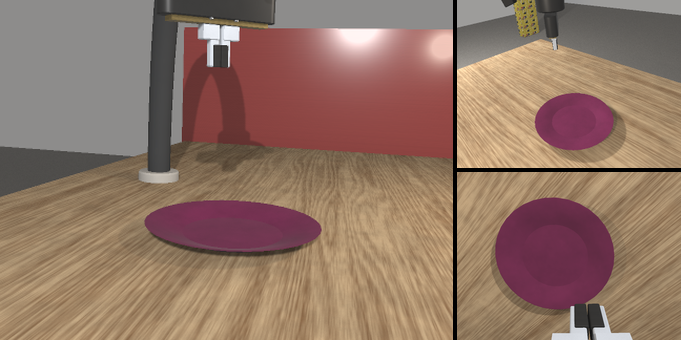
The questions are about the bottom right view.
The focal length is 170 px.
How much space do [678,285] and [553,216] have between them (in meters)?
0.32

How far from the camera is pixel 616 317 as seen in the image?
42.2 cm

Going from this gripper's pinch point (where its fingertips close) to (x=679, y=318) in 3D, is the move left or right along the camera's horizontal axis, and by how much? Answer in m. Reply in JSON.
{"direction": "right", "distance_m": 0.254}

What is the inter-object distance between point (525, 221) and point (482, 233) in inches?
4.10

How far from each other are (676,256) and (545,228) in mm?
282

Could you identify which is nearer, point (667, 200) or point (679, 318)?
point (667, 200)

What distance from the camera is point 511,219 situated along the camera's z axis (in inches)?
13.05

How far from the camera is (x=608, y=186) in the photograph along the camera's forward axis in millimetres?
319

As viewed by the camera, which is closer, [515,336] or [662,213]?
[662,213]

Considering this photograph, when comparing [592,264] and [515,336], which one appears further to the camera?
[515,336]

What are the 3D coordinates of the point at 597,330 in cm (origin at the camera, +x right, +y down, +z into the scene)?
(1.9, 5.0, 11.3)

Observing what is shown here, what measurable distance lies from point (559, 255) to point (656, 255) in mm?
206

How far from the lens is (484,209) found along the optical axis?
1.131 ft

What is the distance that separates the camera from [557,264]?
1.231 feet

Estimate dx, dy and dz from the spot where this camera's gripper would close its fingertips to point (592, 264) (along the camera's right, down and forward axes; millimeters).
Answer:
(36, -27, 225)

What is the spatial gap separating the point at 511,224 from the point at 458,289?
227 millimetres

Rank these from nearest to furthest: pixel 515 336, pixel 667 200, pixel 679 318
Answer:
pixel 667 200 < pixel 679 318 < pixel 515 336

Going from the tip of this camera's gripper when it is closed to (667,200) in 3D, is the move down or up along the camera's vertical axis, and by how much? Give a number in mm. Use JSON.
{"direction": "up", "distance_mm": 150}

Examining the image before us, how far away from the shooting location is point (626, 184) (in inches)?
12.45

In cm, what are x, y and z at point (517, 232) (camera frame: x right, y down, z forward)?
(-10.5, -4.9, 34.7)

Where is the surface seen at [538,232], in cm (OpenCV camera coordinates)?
(-6.3, -4.9, 35.2)

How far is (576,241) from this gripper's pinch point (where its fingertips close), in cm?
22.6

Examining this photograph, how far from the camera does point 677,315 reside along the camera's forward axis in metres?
0.41

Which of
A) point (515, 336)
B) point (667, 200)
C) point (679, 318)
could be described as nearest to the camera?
point (667, 200)

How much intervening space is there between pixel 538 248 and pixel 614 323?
26.6 centimetres

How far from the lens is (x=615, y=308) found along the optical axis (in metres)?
0.41

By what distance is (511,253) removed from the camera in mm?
364
